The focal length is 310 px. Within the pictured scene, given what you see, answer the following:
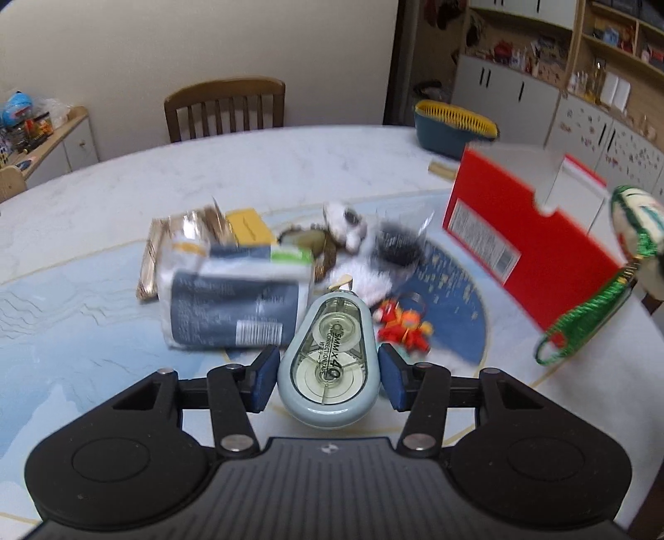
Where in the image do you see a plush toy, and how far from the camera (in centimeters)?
(344, 222), 30.9 centimeters

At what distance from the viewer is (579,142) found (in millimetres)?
1331

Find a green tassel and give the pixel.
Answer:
[581,327]

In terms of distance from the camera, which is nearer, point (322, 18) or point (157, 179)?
point (157, 179)

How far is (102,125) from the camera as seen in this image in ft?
2.825

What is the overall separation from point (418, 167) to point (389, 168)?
0.056 metres

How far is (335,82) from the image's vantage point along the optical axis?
1.155 meters

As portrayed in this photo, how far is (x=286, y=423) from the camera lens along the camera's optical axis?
190 mm

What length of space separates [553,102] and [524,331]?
6.900ft

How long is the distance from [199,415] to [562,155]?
60.0 cm

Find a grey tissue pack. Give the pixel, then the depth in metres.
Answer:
[236, 307], 0.217 metres

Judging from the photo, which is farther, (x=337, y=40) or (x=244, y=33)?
(x=337, y=40)

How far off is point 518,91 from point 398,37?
1.487 metres

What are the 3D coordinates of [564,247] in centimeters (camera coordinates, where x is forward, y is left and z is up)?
(21.4, -20.6, 2.6)

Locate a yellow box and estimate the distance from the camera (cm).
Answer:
[248, 224], 28.8 cm

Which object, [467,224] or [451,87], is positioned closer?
[467,224]

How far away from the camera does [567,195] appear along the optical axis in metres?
0.404

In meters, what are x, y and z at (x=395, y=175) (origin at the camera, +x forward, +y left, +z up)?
(0.462, -0.104, 0.159)

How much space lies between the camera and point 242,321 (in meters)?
0.218

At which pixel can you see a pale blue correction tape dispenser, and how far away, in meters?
[329, 366], 0.142 meters

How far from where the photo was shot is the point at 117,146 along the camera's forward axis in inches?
37.48

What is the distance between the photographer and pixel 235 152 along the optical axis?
19.26 inches
